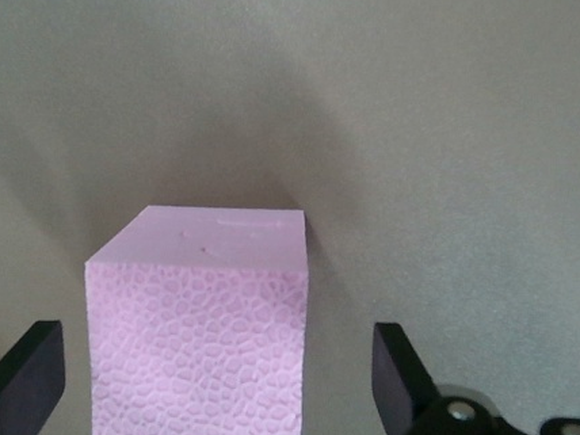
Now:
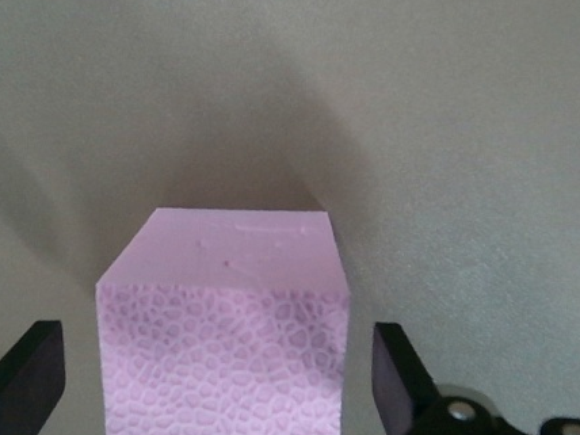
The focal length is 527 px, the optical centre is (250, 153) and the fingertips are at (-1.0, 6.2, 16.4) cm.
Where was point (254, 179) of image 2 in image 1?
[237, 179]
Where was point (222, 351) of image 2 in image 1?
[196, 325]
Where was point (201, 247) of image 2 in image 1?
[183, 236]
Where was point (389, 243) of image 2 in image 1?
[363, 239]
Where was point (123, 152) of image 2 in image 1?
[119, 153]
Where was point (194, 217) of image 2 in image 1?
[181, 213]
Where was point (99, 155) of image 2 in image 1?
[97, 155]
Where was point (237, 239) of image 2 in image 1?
[217, 230]
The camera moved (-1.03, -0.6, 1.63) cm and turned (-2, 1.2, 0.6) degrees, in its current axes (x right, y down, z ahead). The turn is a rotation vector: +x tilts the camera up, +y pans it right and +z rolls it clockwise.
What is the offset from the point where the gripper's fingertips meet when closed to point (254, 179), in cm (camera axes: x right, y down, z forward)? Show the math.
Same point in image 1: (237, 179)
Lens distortion: small
With the camera's turn undone = (237, 179) rotated by (2, -1.2, -0.6) degrees = (226, 161)
Disparity in x = 226 - 254 = -28 px
Pixels from centre = 226 - 250 = -24 px
Depth = (focal length × move right - pixels from centre × move ahead) / disparity = (527 × (-1.03) - (-24) × 1.63) / (-28) = (-542.81 - (-39.12)) / (-28) = -503.69 / (-28) = 18.0 cm
Right of the camera = (x - centre x) × depth / focal length = (254 - 250) × 18.0 / 527 = 0.1 cm
Down from the camera = (y - centre y) × depth / focal length = (179 - 153) × 18.0 / 527 = 0.9 cm
Offset = (right, down, depth) - fingertips = (0.1, 0.9, 18.0) - (-1.0, 6.2, 16.4) = (1.1, -5.3, 1.6) cm
Would the fingertips close on that exact spot? no
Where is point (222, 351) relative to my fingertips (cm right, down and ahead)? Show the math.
Same point in image 1: (196, 325)
Lens distortion: small
With the camera's turn undone = (196, 325) rotated by (2, -1.2, -0.6) degrees = (187, 306)
Disparity in y = 306 - 351 = -45 px
Pixels from centre = 306 - 153 = 153 px
Depth = (focal length × move down - pixels from centre × move ahead) / disparity = (527 × (-0.6) - 153 × 1.63) / (-45) = (-316.2 - 249.39) / (-45) = -565.59 / (-45) = 12.6 cm
Right of the camera = (x - centre x) × depth / focal length = (222 - 250) × 12.6 / 527 = -0.7 cm
Down from the camera = (y - centre y) × depth / focal length = (351 - 153) × 12.6 / 527 = 4.7 cm
Offset = (right, down, depth) - fingertips = (-0.7, 4.7, 12.6) - (-1.0, 6.2, 16.4) = (0.3, -1.5, -3.8) cm
Would the fingertips close on that exact spot? maybe
